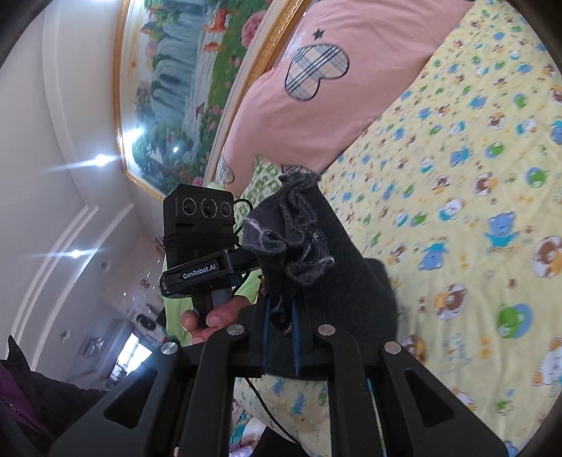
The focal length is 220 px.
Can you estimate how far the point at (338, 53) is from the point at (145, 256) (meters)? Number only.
3.355
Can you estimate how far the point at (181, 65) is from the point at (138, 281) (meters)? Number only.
2.928
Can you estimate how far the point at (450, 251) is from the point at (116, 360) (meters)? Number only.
5.286
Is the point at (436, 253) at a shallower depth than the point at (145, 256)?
Yes.
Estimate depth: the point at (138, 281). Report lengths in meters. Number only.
2.640
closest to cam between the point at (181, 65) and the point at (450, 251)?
point at (450, 251)
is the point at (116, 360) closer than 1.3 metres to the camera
No.
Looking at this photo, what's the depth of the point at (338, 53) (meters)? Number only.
0.403
